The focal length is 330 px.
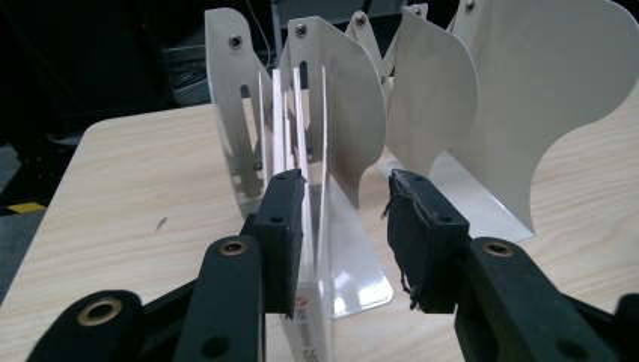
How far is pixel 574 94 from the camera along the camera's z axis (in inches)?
8.62

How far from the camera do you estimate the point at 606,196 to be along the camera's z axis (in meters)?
0.309

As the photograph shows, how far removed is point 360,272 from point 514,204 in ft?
0.506

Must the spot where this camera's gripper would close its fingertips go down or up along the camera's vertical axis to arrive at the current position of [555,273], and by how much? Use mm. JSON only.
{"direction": "down", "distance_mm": 65}

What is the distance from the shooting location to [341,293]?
240mm

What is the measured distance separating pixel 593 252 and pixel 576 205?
0.055 metres

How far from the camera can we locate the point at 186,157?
0.370 m

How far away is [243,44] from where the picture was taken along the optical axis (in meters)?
0.226

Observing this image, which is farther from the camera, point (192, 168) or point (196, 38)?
point (196, 38)

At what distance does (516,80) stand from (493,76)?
0.078 feet

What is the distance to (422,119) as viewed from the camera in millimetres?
270

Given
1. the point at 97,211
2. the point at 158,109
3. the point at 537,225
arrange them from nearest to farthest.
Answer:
the point at 537,225 → the point at 97,211 → the point at 158,109

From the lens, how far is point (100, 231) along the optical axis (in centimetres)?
29.2

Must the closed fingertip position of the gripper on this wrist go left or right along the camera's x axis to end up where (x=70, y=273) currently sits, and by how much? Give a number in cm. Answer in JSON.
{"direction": "left", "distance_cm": 20.9}

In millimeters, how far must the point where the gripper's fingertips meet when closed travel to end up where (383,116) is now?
93

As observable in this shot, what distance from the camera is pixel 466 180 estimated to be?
0.329m

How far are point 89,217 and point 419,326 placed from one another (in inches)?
11.92

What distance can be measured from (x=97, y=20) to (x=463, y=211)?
1402mm

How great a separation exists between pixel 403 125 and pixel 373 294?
15.4 centimetres

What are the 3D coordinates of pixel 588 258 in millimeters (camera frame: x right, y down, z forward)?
(216, 62, 258)

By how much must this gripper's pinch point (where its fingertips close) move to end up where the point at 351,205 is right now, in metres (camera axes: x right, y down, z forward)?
(0.021, 0.017, 0.193)

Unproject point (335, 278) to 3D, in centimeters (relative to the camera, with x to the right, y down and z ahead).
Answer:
(1.3, 7.5, 25.0)

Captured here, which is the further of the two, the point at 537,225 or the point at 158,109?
the point at 158,109

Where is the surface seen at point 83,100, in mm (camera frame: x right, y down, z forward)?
(-936, -320, 1292)

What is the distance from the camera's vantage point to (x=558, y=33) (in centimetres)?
22.0

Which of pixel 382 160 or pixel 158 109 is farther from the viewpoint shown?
pixel 158 109

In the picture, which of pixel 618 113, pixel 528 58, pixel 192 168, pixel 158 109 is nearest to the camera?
pixel 528 58
